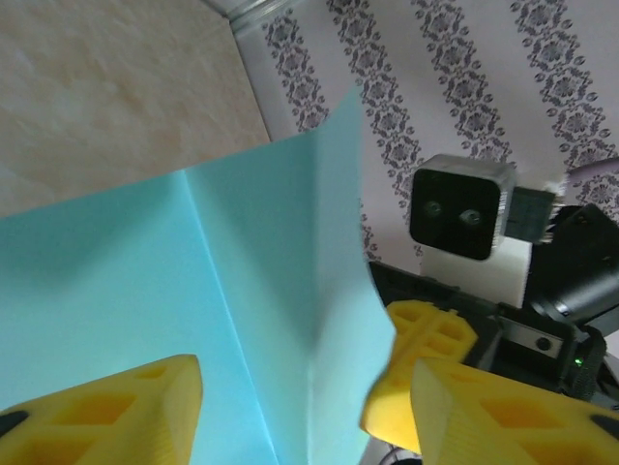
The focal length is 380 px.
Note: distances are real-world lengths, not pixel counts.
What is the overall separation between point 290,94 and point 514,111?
0.397m

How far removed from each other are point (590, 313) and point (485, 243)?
10.6 centimetres

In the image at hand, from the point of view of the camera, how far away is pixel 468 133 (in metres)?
0.645

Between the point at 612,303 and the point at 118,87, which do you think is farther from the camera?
the point at 118,87

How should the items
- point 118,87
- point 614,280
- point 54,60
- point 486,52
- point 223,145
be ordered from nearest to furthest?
point 614,280
point 54,60
point 118,87
point 223,145
point 486,52

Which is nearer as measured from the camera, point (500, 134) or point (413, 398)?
point (413, 398)

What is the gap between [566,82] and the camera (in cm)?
58.8

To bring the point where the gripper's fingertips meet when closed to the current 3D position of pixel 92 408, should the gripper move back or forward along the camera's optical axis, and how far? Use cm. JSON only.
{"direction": "back", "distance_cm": 2.1}

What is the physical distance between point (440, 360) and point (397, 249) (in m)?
0.638

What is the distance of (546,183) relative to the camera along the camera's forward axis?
0.166 metres

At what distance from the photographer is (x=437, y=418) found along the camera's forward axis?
7.9cm

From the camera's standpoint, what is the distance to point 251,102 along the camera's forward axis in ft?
2.208

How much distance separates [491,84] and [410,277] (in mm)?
566

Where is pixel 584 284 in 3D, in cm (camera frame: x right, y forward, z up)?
(16.1, 21.5, -2.8)

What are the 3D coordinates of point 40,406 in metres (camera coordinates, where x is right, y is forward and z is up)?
(-0.047, 0.067, -0.030)

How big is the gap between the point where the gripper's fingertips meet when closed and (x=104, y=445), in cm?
4.8

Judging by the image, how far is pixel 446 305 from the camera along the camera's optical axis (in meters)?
0.176

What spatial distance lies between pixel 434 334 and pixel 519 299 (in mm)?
64

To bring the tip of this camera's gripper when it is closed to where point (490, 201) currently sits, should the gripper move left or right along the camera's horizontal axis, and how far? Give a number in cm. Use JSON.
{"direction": "right", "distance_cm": 8.1}

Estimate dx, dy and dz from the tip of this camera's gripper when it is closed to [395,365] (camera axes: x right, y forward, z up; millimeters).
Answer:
(33, 46, -14)

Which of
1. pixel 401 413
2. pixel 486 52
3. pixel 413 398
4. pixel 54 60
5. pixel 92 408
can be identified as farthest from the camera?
pixel 486 52

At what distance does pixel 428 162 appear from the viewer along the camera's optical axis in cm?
18.5

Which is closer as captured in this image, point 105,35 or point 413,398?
point 413,398

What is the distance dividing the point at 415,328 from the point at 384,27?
0.662 meters

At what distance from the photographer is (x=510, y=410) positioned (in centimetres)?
7.3

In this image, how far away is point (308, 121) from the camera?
737 millimetres

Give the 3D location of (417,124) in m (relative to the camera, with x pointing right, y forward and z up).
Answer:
(0.202, 0.671, 0.196)
